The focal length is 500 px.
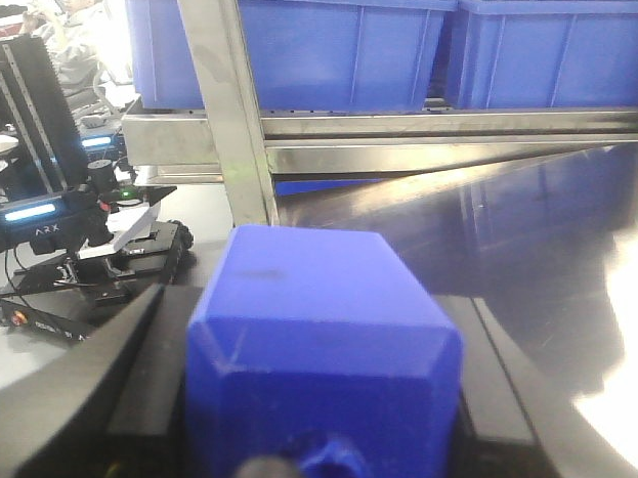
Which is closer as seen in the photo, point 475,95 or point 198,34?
point 198,34

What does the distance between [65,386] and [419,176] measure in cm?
66.3

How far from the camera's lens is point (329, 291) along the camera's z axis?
9.1 cm

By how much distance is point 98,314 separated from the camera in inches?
59.39

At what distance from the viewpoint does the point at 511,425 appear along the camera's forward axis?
74 mm

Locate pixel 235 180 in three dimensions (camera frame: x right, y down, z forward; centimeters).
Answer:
(-11.2, -7.8, 66.9)

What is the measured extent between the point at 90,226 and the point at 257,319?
1.366 metres

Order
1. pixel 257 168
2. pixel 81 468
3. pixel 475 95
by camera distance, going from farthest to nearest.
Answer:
pixel 475 95, pixel 257 168, pixel 81 468

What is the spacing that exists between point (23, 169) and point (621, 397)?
133.2cm

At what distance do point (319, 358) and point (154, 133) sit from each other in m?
0.668

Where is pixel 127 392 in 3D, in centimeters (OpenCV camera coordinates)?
(-3.0, 2.4, 7.8)

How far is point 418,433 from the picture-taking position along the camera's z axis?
0.241 feet

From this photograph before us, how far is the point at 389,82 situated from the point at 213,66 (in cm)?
28.8

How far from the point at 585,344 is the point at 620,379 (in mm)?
38

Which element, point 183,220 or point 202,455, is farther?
point 183,220

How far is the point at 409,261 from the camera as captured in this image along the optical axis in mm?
535

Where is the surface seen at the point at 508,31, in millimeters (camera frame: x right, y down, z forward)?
(258, -284, 692)

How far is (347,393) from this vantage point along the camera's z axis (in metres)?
0.072

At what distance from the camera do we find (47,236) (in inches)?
50.37

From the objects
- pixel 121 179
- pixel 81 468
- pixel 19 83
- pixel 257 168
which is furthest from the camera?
pixel 121 179

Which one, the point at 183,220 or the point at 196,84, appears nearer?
the point at 196,84

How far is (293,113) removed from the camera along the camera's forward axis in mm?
720

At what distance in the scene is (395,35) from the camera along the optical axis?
28.61 inches
